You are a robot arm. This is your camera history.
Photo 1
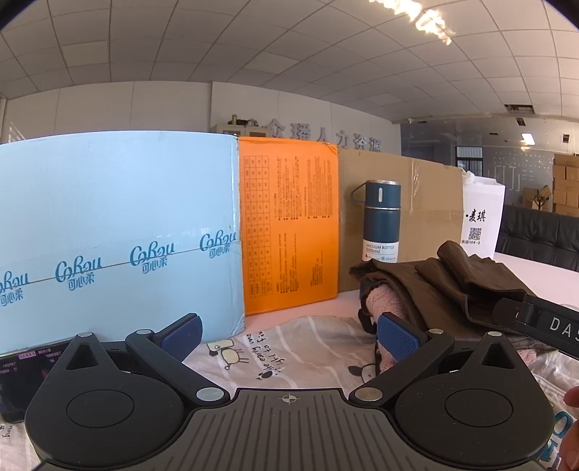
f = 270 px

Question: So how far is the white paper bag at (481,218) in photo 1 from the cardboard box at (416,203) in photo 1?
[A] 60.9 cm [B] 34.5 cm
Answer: B

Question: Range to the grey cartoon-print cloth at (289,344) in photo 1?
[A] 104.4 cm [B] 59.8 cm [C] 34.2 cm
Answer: C

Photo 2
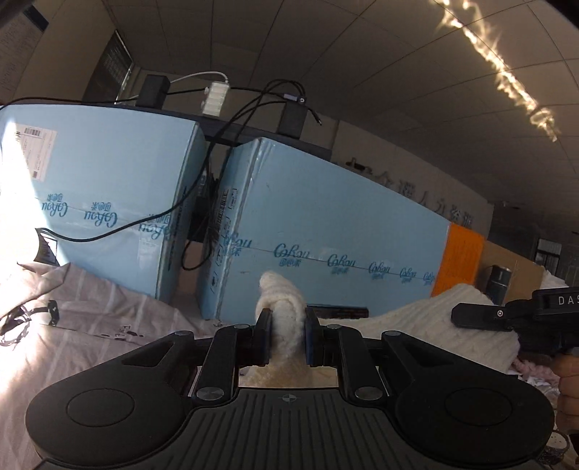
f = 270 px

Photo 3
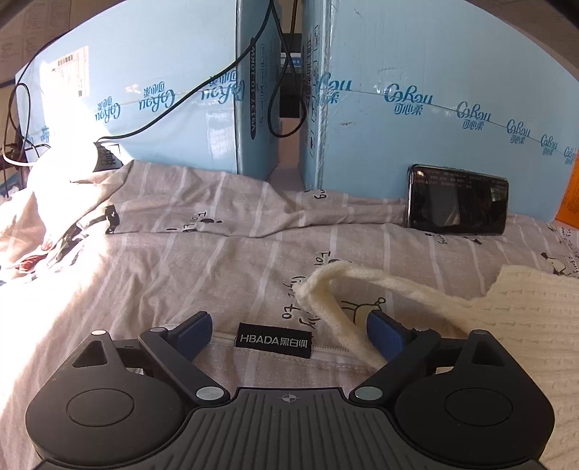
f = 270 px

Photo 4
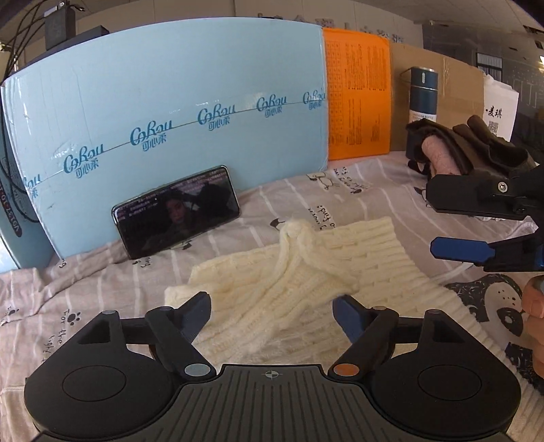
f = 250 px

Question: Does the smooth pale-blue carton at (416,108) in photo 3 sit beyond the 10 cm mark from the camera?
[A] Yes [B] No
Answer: A

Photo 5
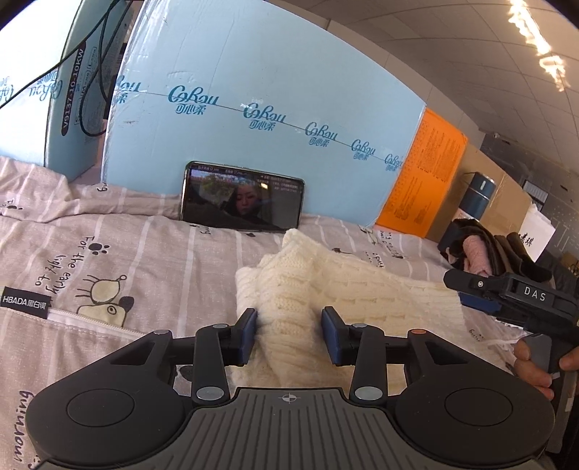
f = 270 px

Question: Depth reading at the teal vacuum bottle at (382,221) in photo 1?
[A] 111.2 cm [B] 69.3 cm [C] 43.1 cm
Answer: C

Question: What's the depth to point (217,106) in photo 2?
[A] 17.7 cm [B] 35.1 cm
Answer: B

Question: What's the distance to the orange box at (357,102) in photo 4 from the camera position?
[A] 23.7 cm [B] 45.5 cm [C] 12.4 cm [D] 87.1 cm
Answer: B

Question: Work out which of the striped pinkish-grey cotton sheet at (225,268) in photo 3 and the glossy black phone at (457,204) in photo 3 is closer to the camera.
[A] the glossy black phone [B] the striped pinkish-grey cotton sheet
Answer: B

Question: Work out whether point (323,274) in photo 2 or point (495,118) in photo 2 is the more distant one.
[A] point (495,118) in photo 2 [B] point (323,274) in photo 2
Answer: A

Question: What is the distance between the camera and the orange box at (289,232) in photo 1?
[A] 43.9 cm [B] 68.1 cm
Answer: A

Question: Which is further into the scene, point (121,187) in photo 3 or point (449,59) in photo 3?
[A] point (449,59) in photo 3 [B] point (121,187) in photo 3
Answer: B

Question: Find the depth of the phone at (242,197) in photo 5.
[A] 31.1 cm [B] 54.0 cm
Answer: A

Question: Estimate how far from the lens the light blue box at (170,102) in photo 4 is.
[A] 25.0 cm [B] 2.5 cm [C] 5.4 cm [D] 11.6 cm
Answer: A

